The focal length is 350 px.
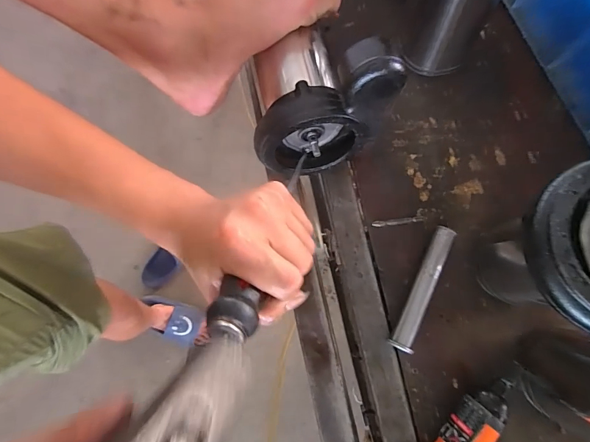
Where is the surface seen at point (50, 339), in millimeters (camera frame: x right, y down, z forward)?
(-322, 158, 497)

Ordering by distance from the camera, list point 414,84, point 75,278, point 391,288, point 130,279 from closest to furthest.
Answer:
point 391,288 → point 414,84 → point 75,278 → point 130,279

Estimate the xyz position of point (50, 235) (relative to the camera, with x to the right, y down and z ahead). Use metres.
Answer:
(-0.351, 0.022, 0.543)

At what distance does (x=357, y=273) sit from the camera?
0.398m

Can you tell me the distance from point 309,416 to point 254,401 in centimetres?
18.0

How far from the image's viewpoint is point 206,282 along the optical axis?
239mm

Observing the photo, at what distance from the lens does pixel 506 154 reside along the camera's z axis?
40.8cm

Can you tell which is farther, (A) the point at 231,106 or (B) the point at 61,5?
(A) the point at 231,106

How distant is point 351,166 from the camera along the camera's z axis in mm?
424

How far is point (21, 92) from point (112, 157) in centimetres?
7.2

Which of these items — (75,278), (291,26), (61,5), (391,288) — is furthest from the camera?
(75,278)

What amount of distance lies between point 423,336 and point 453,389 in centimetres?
6.2

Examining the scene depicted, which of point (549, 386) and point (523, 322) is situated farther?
point (523, 322)

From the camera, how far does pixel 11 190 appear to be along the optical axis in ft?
3.911

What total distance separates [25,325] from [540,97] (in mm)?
698

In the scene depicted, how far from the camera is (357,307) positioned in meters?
0.393

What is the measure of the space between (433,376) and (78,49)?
1420 mm

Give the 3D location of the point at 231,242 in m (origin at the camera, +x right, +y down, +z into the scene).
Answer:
(-0.036, 0.013, 0.212)

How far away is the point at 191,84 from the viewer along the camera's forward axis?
367 millimetres

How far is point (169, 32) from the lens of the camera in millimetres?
315

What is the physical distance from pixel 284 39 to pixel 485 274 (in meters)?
0.324

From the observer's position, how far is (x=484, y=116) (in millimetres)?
418

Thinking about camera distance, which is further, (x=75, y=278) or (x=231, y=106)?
(x=231, y=106)
